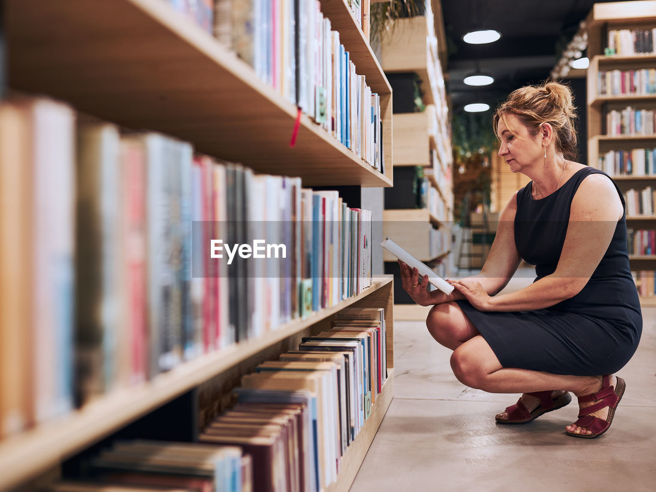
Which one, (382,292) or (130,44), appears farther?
(382,292)

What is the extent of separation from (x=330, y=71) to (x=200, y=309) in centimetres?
78

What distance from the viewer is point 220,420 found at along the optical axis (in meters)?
0.95

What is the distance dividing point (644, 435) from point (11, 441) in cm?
187

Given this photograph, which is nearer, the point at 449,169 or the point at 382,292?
the point at 382,292

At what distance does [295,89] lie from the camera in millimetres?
1000

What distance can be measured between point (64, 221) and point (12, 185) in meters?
0.05

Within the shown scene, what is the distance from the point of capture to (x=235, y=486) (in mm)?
741

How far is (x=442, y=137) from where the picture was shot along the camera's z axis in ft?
20.7

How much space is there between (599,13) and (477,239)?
16.4 ft

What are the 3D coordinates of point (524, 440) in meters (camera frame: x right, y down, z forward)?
(0.58, 0.58, 1.74)

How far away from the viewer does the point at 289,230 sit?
3.09 feet

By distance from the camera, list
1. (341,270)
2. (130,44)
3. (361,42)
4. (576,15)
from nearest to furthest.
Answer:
(130,44), (341,270), (361,42), (576,15)

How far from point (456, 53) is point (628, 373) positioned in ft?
23.6

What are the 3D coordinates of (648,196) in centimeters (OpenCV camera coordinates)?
(287, -44, 530)

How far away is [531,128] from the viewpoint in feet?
6.02

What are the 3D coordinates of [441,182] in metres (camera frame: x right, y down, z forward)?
(1.26, -0.70, 6.44)

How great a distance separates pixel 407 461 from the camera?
5.11 feet

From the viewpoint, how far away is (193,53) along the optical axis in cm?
61

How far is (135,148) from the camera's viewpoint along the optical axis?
1.73 ft

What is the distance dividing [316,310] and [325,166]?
21.6 inches

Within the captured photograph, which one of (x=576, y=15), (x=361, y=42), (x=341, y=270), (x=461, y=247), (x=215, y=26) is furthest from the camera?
(x=461, y=247)

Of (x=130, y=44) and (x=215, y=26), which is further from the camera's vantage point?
(x=215, y=26)
